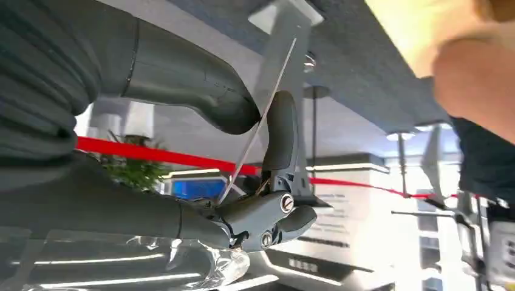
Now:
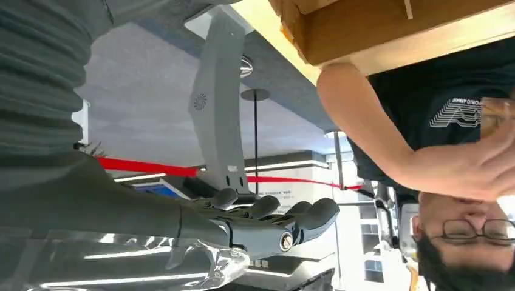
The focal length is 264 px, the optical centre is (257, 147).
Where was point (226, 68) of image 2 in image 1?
[289, 63]
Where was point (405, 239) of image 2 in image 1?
[495, 264]
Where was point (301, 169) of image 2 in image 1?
[357, 172]
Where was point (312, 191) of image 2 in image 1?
[368, 196]
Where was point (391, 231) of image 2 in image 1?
[475, 253]
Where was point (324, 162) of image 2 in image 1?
[383, 166]
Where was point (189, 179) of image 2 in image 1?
[250, 177]
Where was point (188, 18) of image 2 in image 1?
[252, 12]
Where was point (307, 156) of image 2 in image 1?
[364, 159]
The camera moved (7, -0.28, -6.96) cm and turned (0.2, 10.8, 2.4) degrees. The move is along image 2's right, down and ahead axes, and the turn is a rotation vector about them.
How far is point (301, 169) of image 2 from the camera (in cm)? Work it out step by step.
Match in image 1: (357, 172)
Lens distortion: small
Corrected for the turn = (357, 172) rotated by (-0.2, -10.8, -2.4) degrees = (304, 169)
Shift in x = 304 − 301 = 3 px, too small to triangulate
Depth by eye ≈ 564.7 cm
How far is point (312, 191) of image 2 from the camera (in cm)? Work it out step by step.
Match in image 1: (368, 196)
Lens distortion: small
Corrected for the turn = (368, 196) rotated by (-0.2, -10.8, -2.4) degrees = (315, 191)
Shift in x = 315 − 312 = 3 px, too small to triangulate
Depth by eye ≈ 539.8 cm
